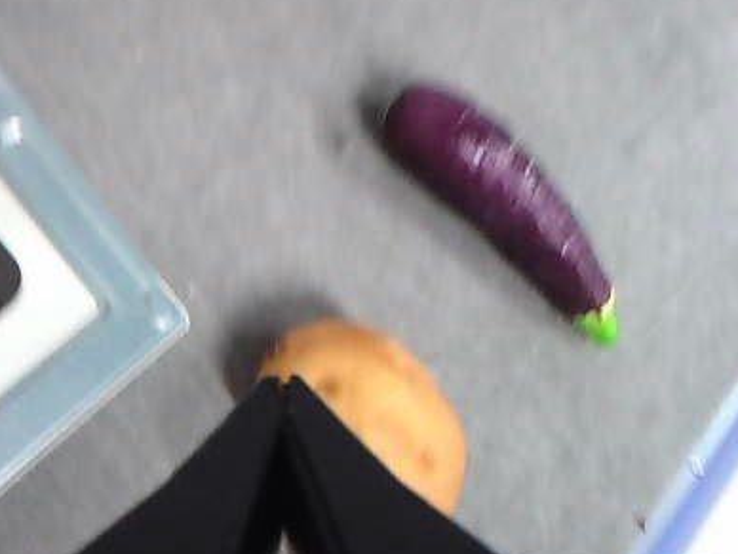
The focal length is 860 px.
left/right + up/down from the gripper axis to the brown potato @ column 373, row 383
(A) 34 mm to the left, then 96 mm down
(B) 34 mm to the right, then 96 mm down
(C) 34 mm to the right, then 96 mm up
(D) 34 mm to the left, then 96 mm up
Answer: (B) 34 mm to the right, then 96 mm down
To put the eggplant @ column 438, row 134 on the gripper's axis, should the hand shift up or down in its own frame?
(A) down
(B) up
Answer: (A) down
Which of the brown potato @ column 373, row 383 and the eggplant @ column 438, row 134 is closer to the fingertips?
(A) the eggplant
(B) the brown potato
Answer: (B) the brown potato
